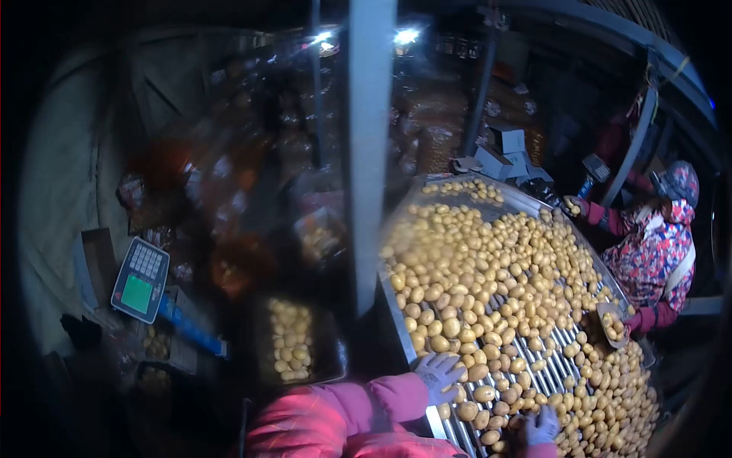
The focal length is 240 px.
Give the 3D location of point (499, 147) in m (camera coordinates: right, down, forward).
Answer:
(1.631, -1.052, 2.635)

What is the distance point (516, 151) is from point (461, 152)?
671mm

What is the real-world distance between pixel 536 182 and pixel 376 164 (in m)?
1.476

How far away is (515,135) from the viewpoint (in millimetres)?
2116

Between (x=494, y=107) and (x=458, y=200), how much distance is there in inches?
88.09

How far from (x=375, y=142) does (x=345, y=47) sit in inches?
144.33

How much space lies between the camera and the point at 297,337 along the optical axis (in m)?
0.758

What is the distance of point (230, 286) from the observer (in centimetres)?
86.3

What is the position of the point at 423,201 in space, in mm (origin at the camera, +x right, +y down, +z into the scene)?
(215, -115, 1009)

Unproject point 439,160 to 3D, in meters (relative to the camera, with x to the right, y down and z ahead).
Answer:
(0.593, -0.615, 2.033)

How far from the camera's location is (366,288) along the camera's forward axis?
529 millimetres

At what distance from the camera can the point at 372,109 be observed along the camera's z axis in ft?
0.802

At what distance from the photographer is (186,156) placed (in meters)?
1.145

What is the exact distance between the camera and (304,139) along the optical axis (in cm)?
204.7

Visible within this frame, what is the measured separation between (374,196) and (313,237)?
2.594 ft

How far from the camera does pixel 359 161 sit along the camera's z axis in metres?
0.293

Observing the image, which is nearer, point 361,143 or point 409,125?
point 361,143

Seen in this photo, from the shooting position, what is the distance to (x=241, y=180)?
73.25 inches

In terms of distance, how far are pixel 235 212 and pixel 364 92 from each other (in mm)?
1828
